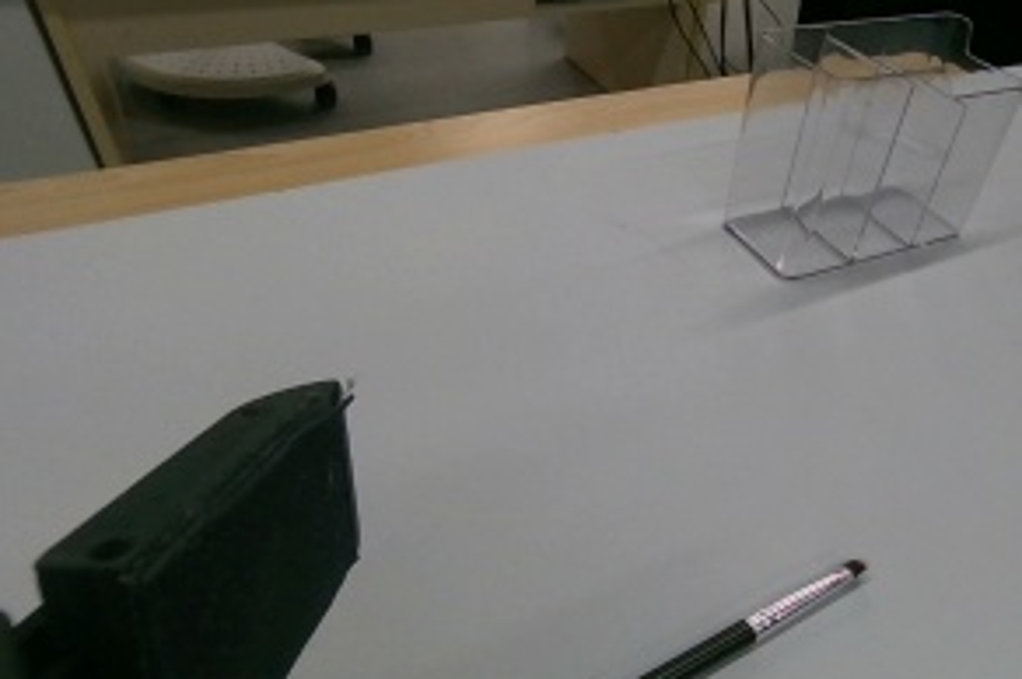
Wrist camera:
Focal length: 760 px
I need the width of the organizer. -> 0.133 m
